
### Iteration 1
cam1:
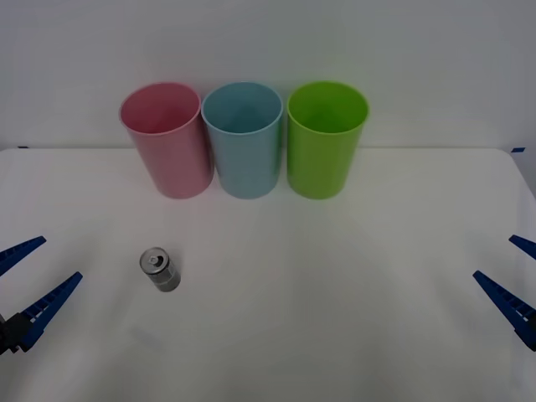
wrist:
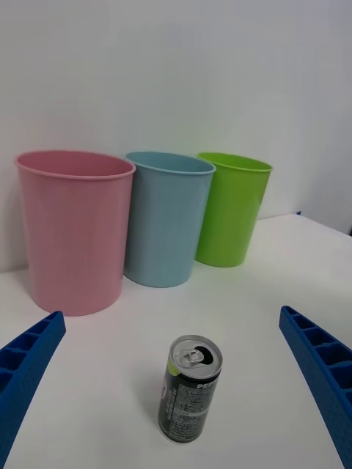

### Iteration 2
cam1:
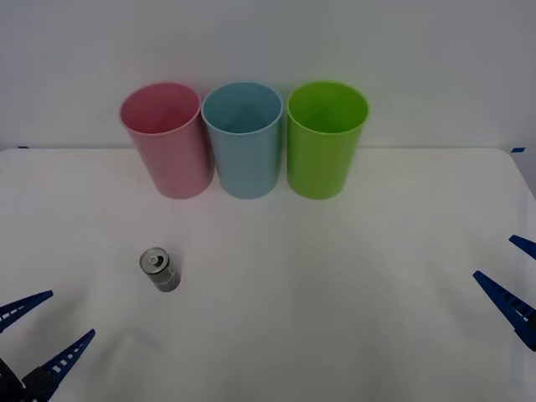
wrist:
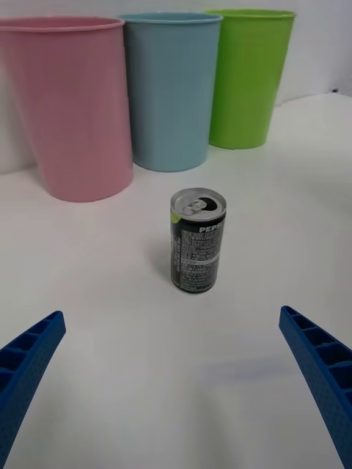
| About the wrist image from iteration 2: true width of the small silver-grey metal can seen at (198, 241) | 4.9 cm. |
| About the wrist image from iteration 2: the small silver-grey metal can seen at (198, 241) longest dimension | 11.3 cm. |
